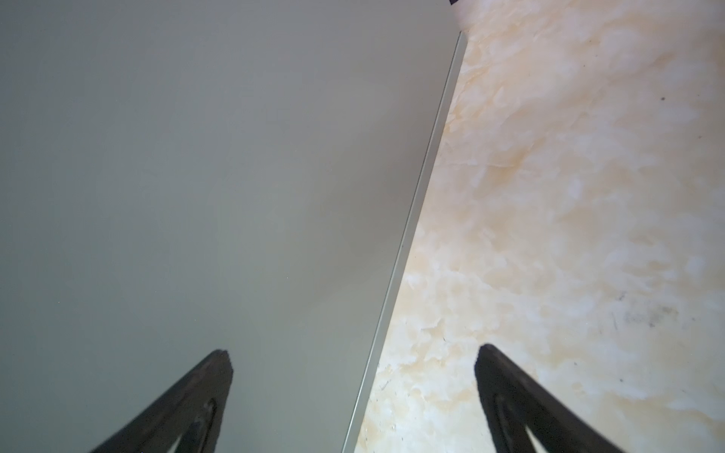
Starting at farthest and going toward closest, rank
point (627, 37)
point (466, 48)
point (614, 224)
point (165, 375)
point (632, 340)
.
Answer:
point (466, 48)
point (627, 37)
point (614, 224)
point (632, 340)
point (165, 375)

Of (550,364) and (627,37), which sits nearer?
(550,364)

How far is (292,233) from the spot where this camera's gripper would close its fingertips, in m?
0.11

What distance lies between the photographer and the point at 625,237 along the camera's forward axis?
0.20 metres

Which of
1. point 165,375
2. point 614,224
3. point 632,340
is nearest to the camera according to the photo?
point 165,375

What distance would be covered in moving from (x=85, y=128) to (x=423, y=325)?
297 mm

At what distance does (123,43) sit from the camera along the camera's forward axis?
12.2 centimetres

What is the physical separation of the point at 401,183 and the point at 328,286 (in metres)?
0.13

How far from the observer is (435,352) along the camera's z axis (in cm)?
26.1

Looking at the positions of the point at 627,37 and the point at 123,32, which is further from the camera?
the point at 627,37

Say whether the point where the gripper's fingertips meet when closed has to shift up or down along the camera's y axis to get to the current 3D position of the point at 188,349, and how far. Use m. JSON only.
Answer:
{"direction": "down", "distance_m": 0.026}

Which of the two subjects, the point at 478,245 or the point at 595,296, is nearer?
the point at 595,296

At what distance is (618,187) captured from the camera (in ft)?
0.68

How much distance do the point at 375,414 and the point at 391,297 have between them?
121mm

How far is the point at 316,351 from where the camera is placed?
0.737 feet

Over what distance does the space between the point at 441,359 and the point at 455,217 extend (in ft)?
0.46

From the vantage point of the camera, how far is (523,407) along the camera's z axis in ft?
0.23

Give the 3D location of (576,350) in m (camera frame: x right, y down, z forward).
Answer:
(0.175, 0.099, 0.198)

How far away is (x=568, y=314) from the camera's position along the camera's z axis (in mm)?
206

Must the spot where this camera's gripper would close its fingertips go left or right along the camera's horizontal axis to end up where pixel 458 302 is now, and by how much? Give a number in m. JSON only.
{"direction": "right", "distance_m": 0.111}

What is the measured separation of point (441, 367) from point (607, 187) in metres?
0.21

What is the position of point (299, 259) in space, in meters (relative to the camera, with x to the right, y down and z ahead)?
(-0.041, 0.033, 0.200)

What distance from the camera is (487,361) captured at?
3.46 inches

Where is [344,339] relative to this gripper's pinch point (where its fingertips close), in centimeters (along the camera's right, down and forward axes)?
(-0.6, 6.5, 15.6)

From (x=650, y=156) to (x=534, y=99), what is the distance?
0.11 metres

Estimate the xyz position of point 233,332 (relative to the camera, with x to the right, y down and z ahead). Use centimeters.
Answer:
(-7.9, 7.4, 17.0)

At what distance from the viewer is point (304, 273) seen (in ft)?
0.67
